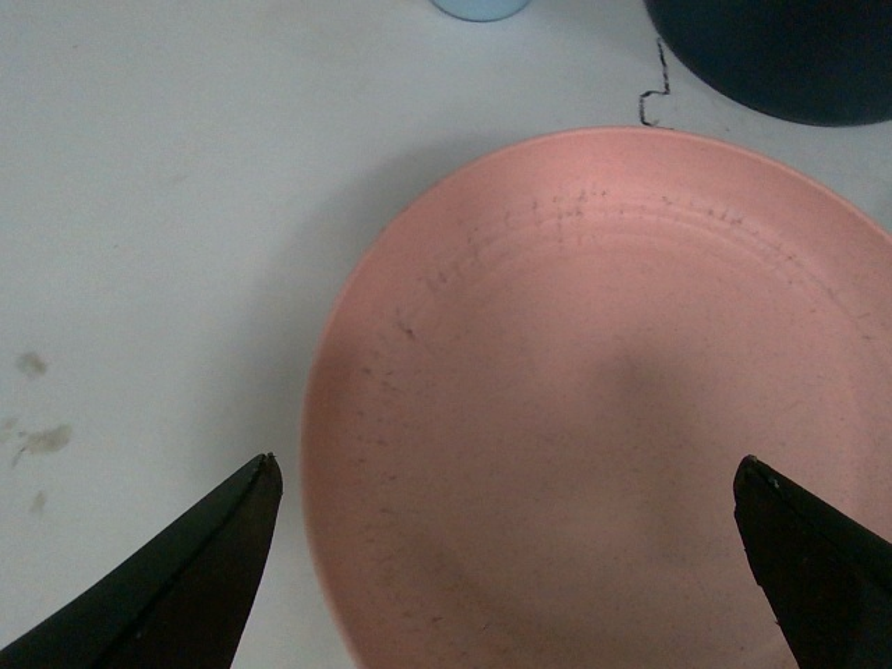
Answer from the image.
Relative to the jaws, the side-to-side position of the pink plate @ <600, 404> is 4.7 cm to the right.
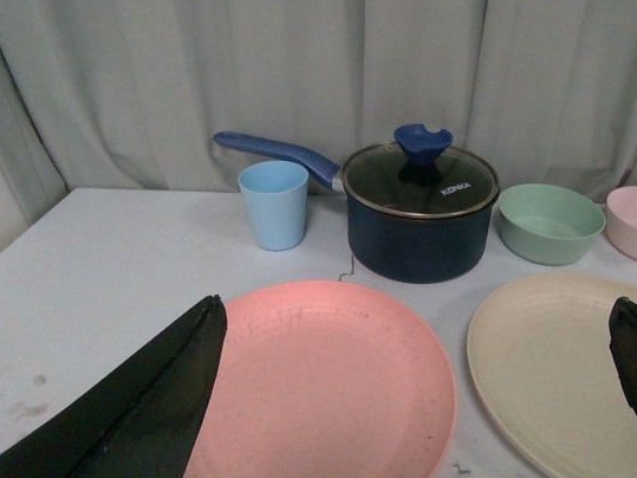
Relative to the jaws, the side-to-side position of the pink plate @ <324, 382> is 4.2 cm to the left.
